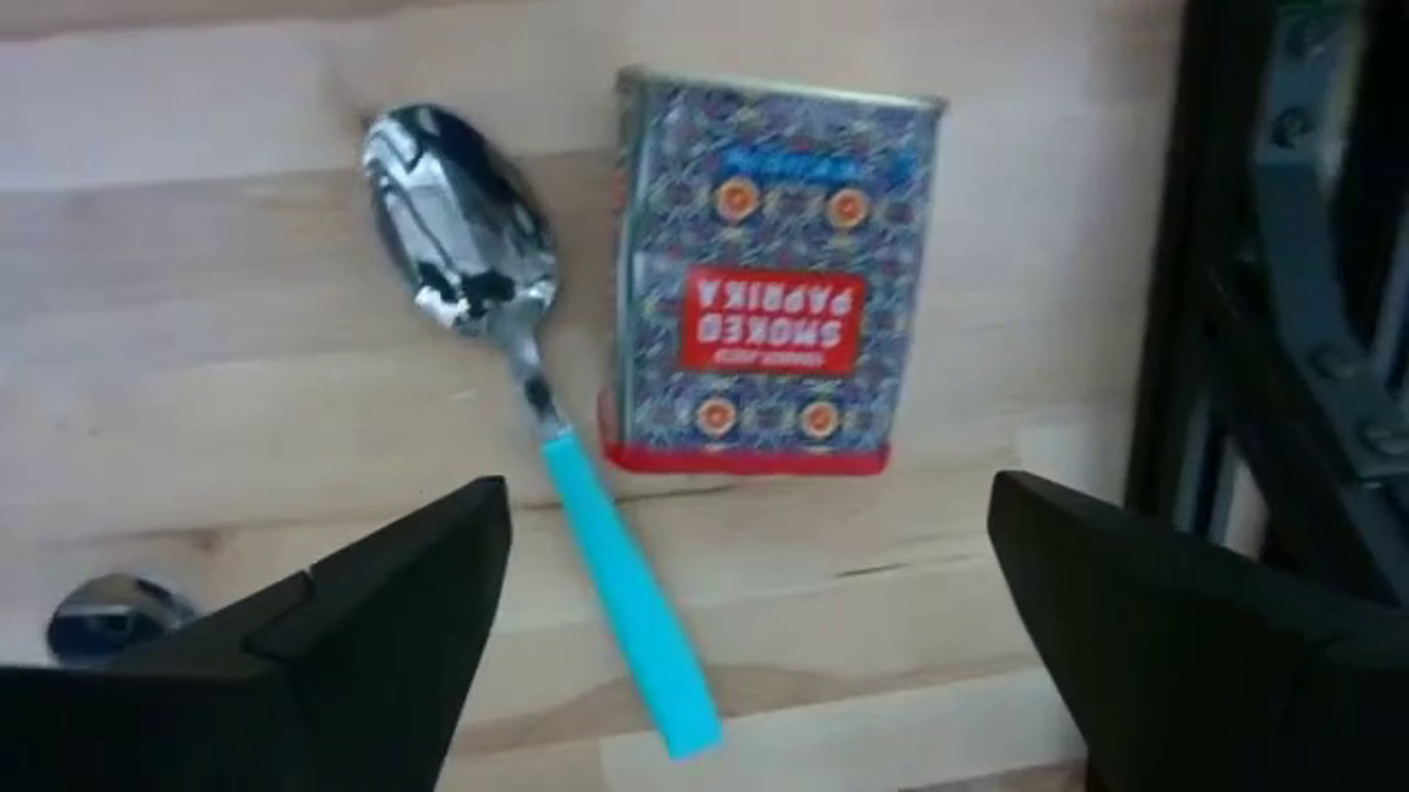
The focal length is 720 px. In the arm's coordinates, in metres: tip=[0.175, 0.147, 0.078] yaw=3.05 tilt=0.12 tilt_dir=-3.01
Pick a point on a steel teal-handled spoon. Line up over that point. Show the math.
Steel teal-handled spoon: at (463, 223)
Going straight down, the gripper lands at: (725, 412)
Error right in the picture ≈ -0.056 m
Error up in the picture ≈ 0.037 m
Picture right, in the arm's axes = (cos(yaw), sin(yaw)) = (cos(3.05), sin(3.05)) = (-0.996, 0.091)
Picture up, in the arm's axes = (-sin(yaw), cos(yaw)) = (-0.091, -0.996)
Move = error right × picture right + error up × picture up = -0.056 × (-0.996, 0.091) + 0.037 × (-0.091, -0.996) = (0.052, -0.042) m
New position = tip + move = (0.175, 0.147) + (0.052, -0.042) = (0.227, 0.105) m
Length of the move = √(0.052² + (-0.042)²) = 0.067 m
Lined up before the move (within 0.02 m)? 0.067 ≥ 0.02, so no
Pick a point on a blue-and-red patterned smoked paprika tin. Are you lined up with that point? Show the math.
Blue-and-red patterned smoked paprika tin: at (776, 172)
Going straight down, the gripper lands at: (725, 412)
Error right in the picture ≈ 0.011 m
Error up in the picture ≈ 0.048 m
Picture right, in the arm's axes = (cos(yaw), sin(yaw)) = (cos(3.05), sin(3.05)) = (-0.996, 0.091)
Picture up, in the arm's axes = (-sin(yaw), cos(yaw)) = (-0.091, -0.996)
Move = error right × picture right + error up × picture up = 0.011 × (-0.996, 0.091) + 0.048 × (-0.091, -0.996) = (-0.015, -0.047) m
New position = tip + move = (0.175, 0.147) + (-0.015, -0.047) = (0.160, 0.100) m
Length of the move = √((-0.015)² + (-0.047)²) = 0.049 m
Lined up (within 0.02 m)? 0.049 ≥ 0.02, so no
